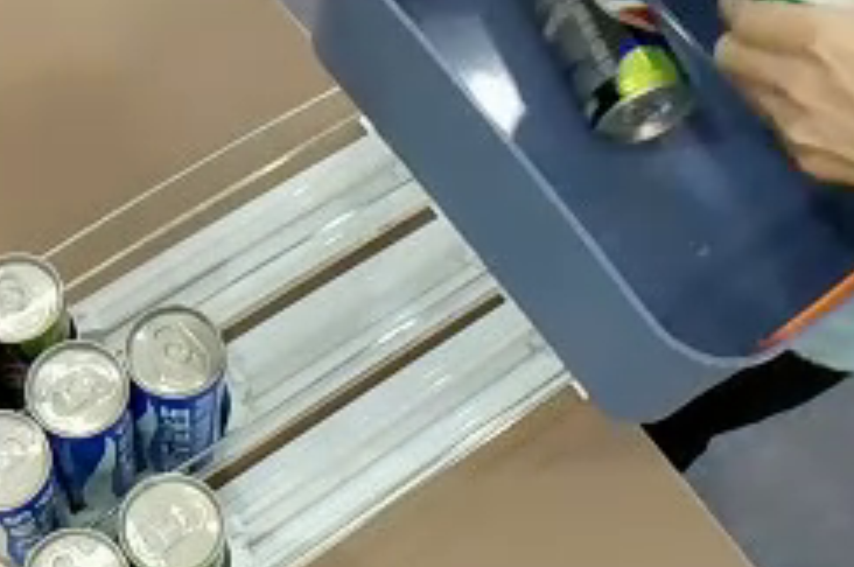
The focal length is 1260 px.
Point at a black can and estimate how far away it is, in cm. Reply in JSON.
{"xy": [593, 15], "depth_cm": 61.2}
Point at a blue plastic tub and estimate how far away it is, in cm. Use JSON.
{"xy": [670, 260], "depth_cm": 64.1}
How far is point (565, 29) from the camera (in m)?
0.623
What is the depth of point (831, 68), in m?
0.528
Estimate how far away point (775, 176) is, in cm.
66.0
